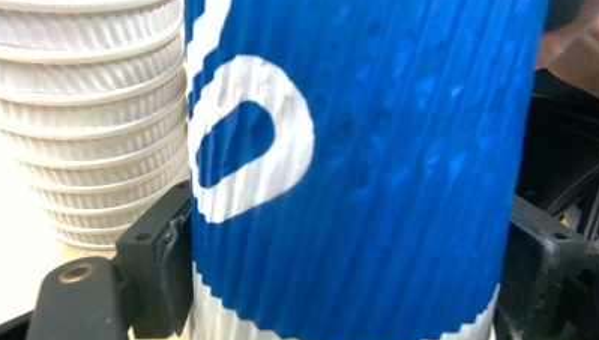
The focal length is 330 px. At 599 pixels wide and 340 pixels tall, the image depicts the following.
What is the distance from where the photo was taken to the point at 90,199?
14.0 centimetres

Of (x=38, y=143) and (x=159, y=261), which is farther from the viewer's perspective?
(x=38, y=143)

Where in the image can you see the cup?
(359, 166)

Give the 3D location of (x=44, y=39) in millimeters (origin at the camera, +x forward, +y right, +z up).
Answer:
(92, -72, 37)

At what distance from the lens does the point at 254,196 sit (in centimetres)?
5.2

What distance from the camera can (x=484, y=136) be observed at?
0.159 ft

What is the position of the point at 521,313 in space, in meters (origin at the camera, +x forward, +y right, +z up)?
(0.066, 0.046, -0.030)

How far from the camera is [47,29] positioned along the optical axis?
0.09 metres

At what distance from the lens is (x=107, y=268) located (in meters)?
0.06

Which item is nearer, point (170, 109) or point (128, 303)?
point (128, 303)

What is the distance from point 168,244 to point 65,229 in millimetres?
119

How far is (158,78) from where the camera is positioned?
0.402 ft

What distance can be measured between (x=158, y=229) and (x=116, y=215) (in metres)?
0.10

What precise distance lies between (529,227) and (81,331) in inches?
3.17

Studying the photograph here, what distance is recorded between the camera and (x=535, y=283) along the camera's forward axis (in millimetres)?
62

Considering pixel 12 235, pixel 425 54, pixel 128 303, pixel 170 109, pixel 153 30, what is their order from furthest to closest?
pixel 12 235 > pixel 170 109 > pixel 153 30 > pixel 128 303 > pixel 425 54

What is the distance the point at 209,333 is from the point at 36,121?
0.316 ft

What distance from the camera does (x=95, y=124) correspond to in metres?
0.12
